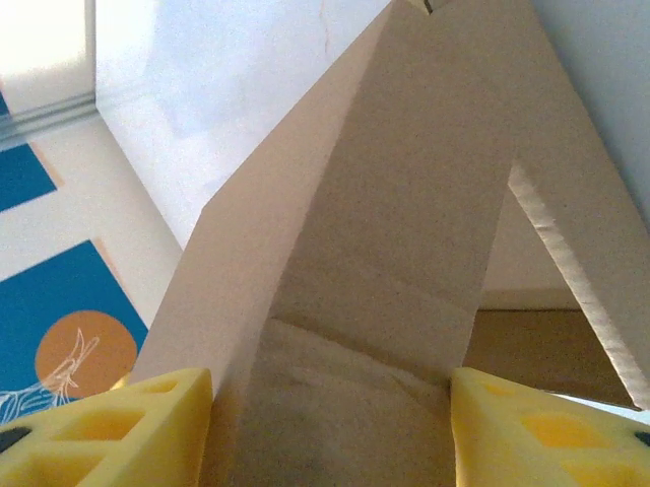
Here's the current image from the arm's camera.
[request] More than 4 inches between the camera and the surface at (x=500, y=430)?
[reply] no
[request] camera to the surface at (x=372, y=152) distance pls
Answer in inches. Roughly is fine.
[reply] roughly 4 inches
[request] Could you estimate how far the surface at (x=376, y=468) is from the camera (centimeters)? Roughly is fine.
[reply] roughly 8 centimeters
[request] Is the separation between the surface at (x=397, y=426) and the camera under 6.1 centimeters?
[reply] no
